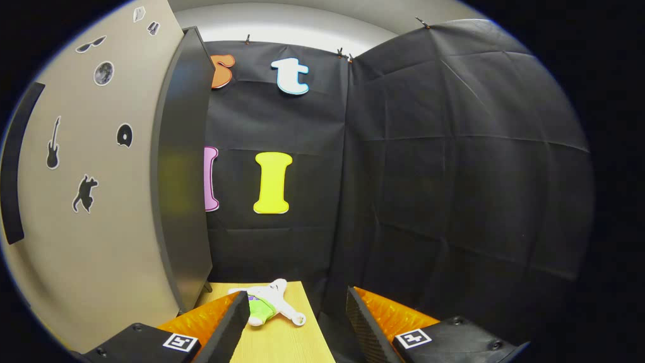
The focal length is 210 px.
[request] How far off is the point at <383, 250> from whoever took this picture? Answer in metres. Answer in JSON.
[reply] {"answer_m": 0.718}
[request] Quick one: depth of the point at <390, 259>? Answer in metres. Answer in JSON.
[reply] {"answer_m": 0.681}
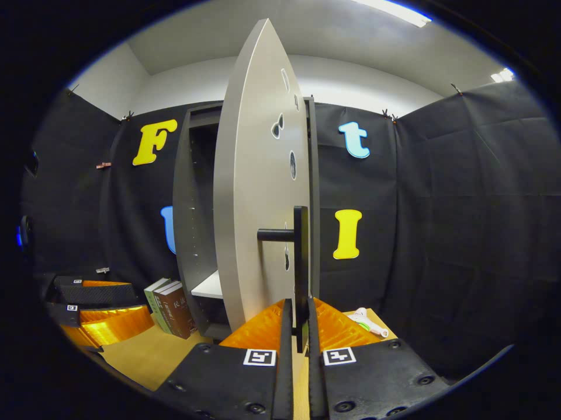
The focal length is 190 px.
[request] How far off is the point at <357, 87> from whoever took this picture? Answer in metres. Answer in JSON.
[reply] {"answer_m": 0.980}
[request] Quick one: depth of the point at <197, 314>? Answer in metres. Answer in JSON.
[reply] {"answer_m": 0.466}
